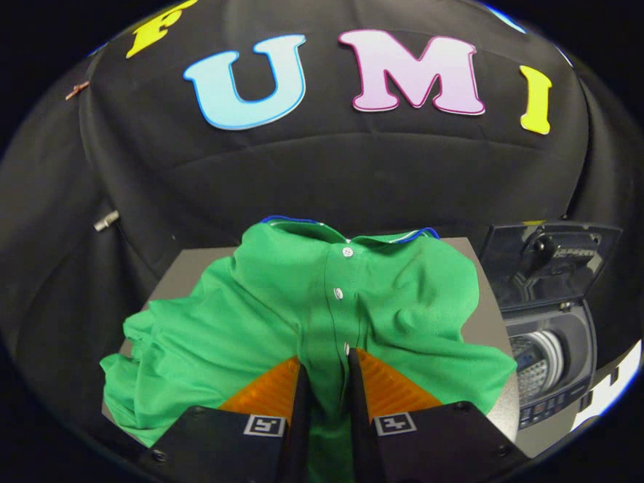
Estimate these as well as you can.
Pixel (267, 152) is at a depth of 592 millimeters.
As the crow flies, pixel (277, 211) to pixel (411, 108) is 529 millimeters.
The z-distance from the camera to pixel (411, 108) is 480 millimeters.
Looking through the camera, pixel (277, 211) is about 724 millimeters away.
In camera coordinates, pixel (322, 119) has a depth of 527 millimeters.
